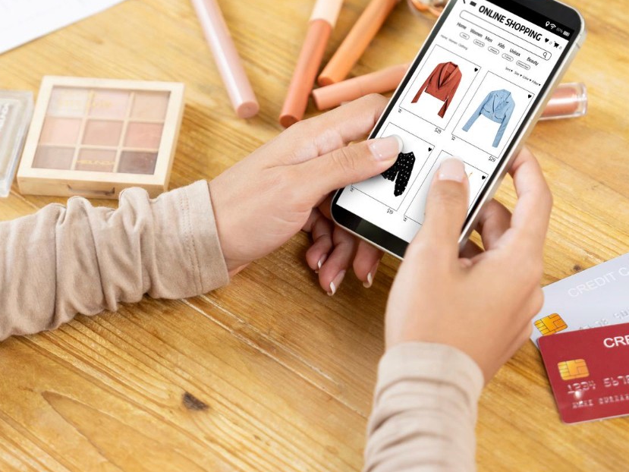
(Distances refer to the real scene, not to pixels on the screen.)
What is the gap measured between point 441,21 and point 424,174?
12cm

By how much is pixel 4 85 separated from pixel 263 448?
1.38ft

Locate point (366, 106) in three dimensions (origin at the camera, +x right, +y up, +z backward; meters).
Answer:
(0.04, 0.10, -0.69)

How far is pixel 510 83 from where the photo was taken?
2.17 feet

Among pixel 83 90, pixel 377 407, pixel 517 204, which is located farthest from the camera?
pixel 83 90

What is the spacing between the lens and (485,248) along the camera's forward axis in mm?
663

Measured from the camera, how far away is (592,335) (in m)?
0.64

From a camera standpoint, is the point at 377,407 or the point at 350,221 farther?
the point at 350,221

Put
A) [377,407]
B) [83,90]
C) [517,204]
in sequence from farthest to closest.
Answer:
[83,90], [517,204], [377,407]

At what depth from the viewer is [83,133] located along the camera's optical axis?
0.75m

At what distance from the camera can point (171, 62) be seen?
32.2 inches

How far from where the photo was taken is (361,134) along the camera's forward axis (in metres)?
0.69

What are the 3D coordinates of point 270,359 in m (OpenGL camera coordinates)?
(-0.03, -0.09, -0.64)

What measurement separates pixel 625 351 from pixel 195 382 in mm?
298

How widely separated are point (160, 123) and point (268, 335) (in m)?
0.21

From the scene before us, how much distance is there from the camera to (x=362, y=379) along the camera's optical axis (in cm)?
63

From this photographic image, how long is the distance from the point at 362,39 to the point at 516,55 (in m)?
0.18

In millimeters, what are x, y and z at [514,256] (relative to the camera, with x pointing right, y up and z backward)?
(127, -13, -585)

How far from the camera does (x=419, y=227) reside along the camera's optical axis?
64 centimetres

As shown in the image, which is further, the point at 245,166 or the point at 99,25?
the point at 99,25

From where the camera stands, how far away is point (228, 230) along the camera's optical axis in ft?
2.14

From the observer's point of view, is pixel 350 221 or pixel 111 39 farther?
pixel 111 39

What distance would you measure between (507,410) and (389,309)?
0.12 meters
